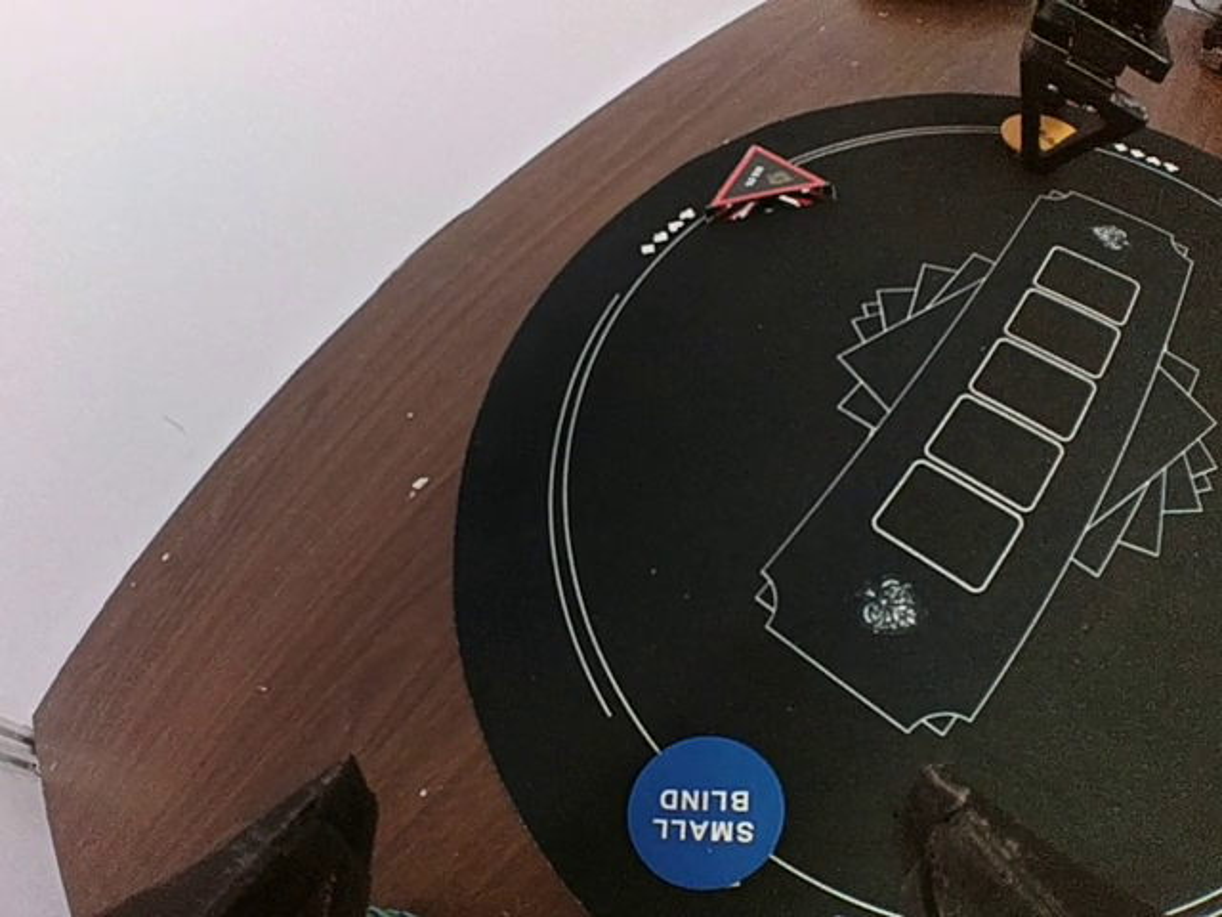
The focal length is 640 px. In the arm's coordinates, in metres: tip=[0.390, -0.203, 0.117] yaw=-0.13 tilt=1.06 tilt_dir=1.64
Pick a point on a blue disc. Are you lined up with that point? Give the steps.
Blue disc: at (707, 803)
Going straight down, the gripper lands at: (745, 834)
Gap right in the picture: about -0.011 m
Gap up in the picture: about 0.011 m
Picture right, in the arm's axes = (cos(yaw), sin(yaw)) = (cos(-0.13), sin(-0.13)) = (0.992, -0.130)
Picture up, in the arm's axes = (-sin(yaw), cos(yaw)) = (0.130, 0.992)
Move = gap right * picture right + gap up * picture up = -0.011 * (0.992, -0.130) + 0.011 * (0.130, 0.992) = (-0.009, 0.012) m
New position = tip + move = (0.390, -0.203) + (-0.009, 0.012) = (0.381, -0.191) m
Length of the move = sqrt((-0.009)^2 + 0.012^2) = 0.015 m
Lined up (within 0.02 m)? 0.015 < 0.02, so yes
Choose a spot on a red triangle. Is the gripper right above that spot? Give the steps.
Red triangle: at (745, 186)
Going straight down, the gripper lands at: (745, 834)
Gap right in the picture: about 0.034 m
Gap up in the picture: about 0.298 m
Picture right, in the arm's axes = (cos(yaw), sin(yaw)) = (cos(-0.13), sin(-0.13)) = (0.992, -0.130)
Picture up, in the arm's axes = (-sin(yaw), cos(yaw)) = (0.130, 0.992)
Move = gap right * picture right + gap up * picture up = 0.034 * (0.992, -0.130) + 0.298 * (0.130, 0.992) = (0.072, 0.291) m
New position = tip + move = (0.390, -0.203) + (0.072, 0.291) = (0.462, 0.088) m
Length of the move = sqrt(0.072^2 + 0.291^2) = 0.300 m
Lined up (within 0.02 m)? 0.300 >= 0.02, so no
